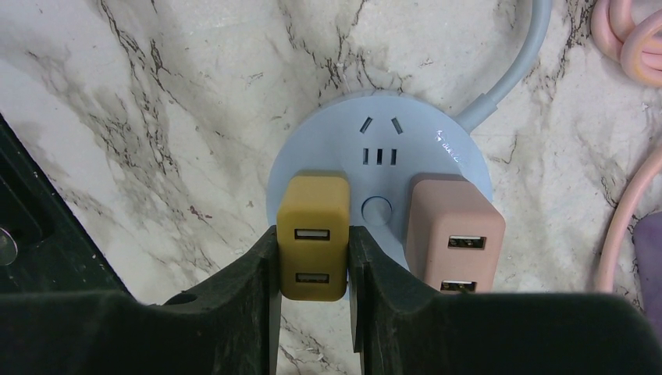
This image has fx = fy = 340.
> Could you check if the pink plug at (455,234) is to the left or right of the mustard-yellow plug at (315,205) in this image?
right
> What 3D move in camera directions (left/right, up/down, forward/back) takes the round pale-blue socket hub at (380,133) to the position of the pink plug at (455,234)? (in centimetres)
2.1 cm right, then 4.0 cm down, then 3.4 cm back
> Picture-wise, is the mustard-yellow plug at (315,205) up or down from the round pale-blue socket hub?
down
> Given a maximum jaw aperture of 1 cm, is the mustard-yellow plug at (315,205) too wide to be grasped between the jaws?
yes
